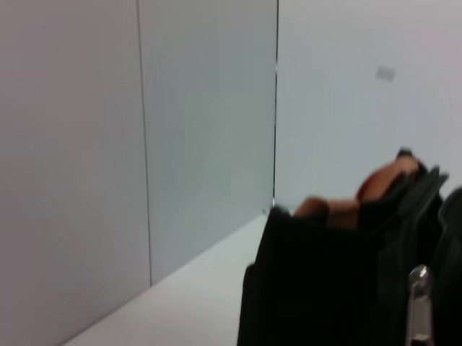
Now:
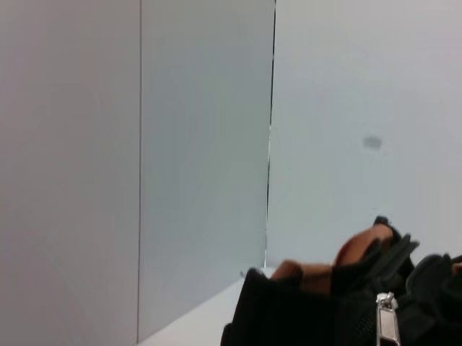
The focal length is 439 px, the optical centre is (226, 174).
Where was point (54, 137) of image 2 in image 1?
[50, 77]
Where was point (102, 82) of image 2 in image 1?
[97, 15]
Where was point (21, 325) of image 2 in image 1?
[32, 272]
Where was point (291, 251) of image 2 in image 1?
[300, 192]
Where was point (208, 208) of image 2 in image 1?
[216, 151]
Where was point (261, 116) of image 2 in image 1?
[267, 52]
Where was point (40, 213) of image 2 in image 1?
[42, 159]
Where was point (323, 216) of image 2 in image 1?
[332, 156]
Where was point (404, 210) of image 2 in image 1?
[417, 146]
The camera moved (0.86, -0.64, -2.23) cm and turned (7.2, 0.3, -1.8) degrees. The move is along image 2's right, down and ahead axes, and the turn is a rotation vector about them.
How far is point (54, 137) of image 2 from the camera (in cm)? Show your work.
Same point in image 1: (50, 77)
Lens distortion: small
Corrected for the turn = (50, 77) rotated by (-7.2, -0.3, 1.8) degrees = (53, 128)
Parallax in y = 128 - 137 = -9 px, too small to triangulate
Depth ≈ 44.9 cm
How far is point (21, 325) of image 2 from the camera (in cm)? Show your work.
Same point in image 1: (32, 272)
Lens distortion: small
Corrected for the turn = (32, 272) rotated by (-7.2, -0.3, 1.8) degrees = (18, 326)
Parallax in x = 18 - 21 = -3 px, too small to triangulate
Depth ≈ 43.1 cm
